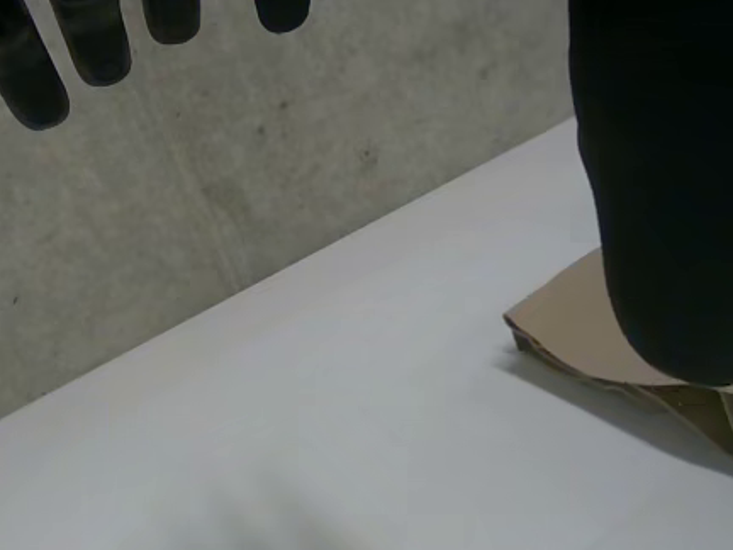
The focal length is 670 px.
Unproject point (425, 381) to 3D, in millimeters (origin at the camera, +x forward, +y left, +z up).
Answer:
(516, -44, -81)

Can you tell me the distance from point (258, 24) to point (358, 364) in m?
0.396

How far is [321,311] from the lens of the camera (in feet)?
2.136

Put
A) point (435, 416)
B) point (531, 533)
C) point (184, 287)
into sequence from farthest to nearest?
point (184, 287), point (435, 416), point (531, 533)

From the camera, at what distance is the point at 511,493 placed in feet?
1.305

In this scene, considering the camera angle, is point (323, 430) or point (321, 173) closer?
point (323, 430)

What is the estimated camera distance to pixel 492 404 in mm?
470

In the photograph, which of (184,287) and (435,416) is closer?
(435,416)

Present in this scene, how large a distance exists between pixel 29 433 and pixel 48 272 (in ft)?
0.524

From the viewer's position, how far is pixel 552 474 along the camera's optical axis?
1.322 feet

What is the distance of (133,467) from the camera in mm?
496

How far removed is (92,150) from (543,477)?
51.3cm

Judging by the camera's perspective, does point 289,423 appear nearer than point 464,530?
No

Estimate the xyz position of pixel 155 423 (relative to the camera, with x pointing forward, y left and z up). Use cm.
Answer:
(54.4, 17.7, -12.5)

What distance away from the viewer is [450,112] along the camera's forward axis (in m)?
0.852

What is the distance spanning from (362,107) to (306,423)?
0.424 m

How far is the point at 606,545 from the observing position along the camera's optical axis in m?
0.354

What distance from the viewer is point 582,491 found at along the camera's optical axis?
38.7 cm

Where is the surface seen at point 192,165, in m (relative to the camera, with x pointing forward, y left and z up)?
(0.699, 0.186, 0.117)

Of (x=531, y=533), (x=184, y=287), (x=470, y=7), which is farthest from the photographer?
(x=470, y=7)

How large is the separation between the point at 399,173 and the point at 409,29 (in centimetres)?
17.3

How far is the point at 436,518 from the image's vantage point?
39.7 centimetres

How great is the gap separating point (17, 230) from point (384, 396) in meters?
0.394
